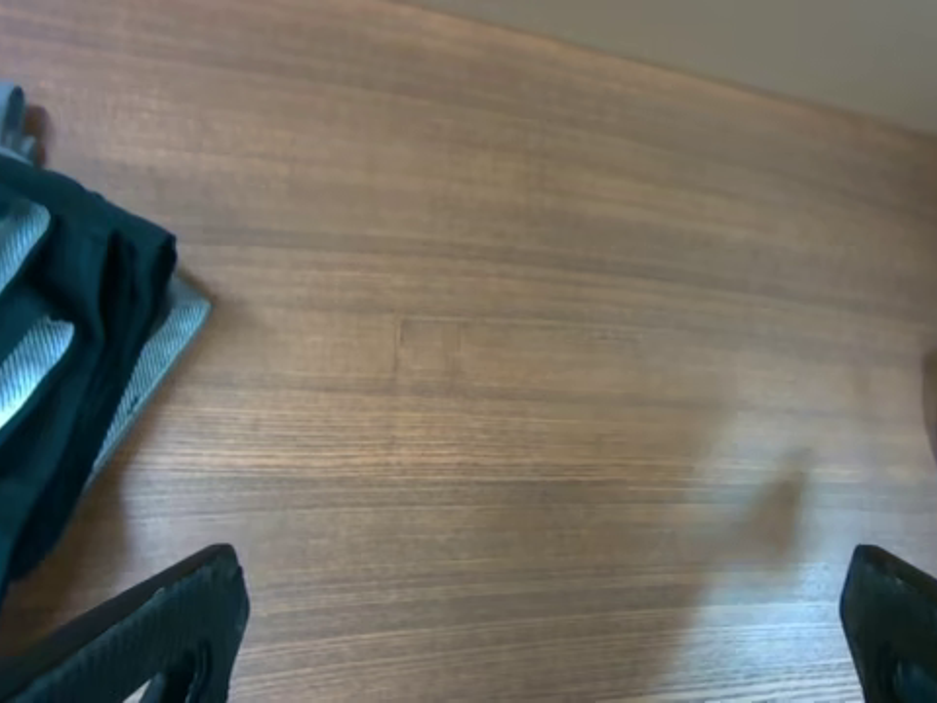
**By how much, and which way, is the black garment at (100,266) off to the side of the gripper? Report lengths in cm.**
20 centimetres to the left to line up with the black garment at (100,266).

**how much further does the gripper need to advance to be level with the black garment at (100,266)
Report lengths in cm.**
About 19 centimetres.

